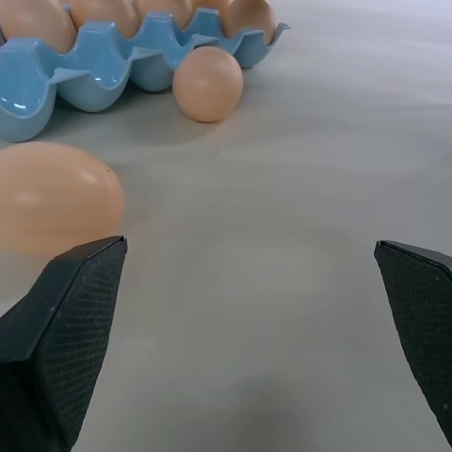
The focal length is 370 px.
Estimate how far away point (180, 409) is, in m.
0.094
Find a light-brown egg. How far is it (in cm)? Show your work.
Location: (44, 198)
Edges: (39, 256), (53, 143)
Apparent span = sqrt((53 - 39)^2 + (256 - 143)^2) = 114 px
Real span: about 3.8 cm
Distance = focal length * real span / apparent span = 370 * 3.8 / 114 = 12.3 cm
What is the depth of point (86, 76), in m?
0.182
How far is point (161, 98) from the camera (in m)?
0.237
